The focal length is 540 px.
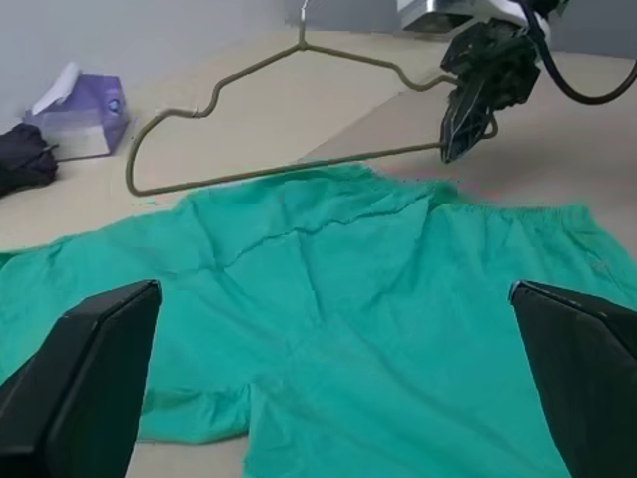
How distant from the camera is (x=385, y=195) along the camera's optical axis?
18.35 inches

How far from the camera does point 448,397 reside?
301 mm

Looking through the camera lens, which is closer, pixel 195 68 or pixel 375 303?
pixel 375 303

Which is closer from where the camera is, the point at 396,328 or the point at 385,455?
the point at 385,455

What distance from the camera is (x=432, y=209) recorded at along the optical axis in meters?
0.43

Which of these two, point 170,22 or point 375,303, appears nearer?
point 375,303

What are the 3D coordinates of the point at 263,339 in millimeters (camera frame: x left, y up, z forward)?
(36, -66, 343)

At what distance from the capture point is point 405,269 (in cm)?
38.8

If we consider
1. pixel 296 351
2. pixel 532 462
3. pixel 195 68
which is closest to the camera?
pixel 532 462

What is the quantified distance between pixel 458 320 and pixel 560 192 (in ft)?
0.68

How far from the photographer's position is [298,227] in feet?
1.42

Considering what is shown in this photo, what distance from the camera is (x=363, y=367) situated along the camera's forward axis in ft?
1.04

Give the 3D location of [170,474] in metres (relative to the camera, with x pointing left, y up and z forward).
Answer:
(0.080, -0.128, 0.275)

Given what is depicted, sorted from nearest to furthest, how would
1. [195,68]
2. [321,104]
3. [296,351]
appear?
[296,351], [321,104], [195,68]

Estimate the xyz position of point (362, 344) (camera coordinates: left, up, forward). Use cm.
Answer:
(-2.7, -6.7, 33.5)

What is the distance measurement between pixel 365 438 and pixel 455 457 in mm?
46

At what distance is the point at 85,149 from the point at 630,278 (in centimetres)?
55.8

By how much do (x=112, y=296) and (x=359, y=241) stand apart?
333 millimetres

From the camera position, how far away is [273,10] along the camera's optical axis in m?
1.00

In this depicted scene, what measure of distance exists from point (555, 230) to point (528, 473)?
0.673ft

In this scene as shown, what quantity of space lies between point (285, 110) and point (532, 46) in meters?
0.36

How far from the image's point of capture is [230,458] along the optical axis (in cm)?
28.2

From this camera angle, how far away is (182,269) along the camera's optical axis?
405mm
